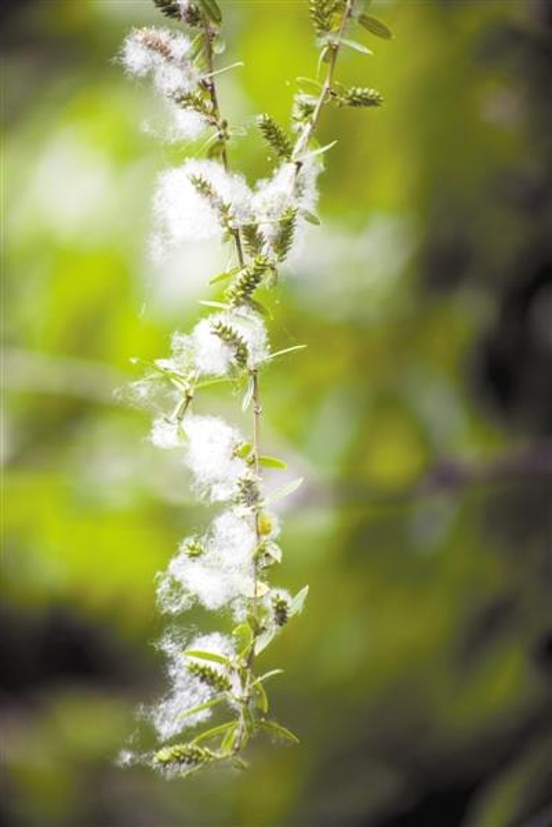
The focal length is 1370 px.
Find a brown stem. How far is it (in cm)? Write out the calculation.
Pixel: (220, 123)
Edge pixels: (203, 18), (242, 266)
Span in pixels = sqrt((242 - 203)^2 + (266 - 18)^2) = 251 px
Real span ≈ 7.1 cm
Distance = focal length * real span / span in pixels = 1370 * 7.1 / 251 = 38.8 cm
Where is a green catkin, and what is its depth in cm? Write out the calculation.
Pixel: (184, 756)
Edge pixels: (153, 757), (215, 754)
Span in pixels = sqrt((215 - 153)^2 + (757 - 754)^2) = 62 px
Real span ≈ 1.7 cm
Distance = focal length * real span / span in pixels = 1370 * 1.7 / 62 = 37.6 cm
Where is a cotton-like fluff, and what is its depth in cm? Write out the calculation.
Pixel: (186, 682)
Edge pixels: (163, 740), (206, 634)
Span in pixels = sqrt((206 - 163)^2 + (740 - 634)^2) = 114 px
Real span ≈ 3.5 cm
Distance = focal length * real span / span in pixels = 1370 * 3.5 / 114 = 42.1 cm
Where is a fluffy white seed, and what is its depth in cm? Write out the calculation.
Pixel: (195, 206)
Edge pixels: (156, 215), (247, 186)
Span in pixels = sqrt((247 - 156)^2 + (215 - 186)^2) = 96 px
Real span ≈ 2.8 cm
Distance = focal length * real span / span in pixels = 1370 * 2.8 / 96 = 40.0 cm
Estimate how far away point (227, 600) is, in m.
0.414
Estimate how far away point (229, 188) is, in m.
0.403
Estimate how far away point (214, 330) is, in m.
0.388
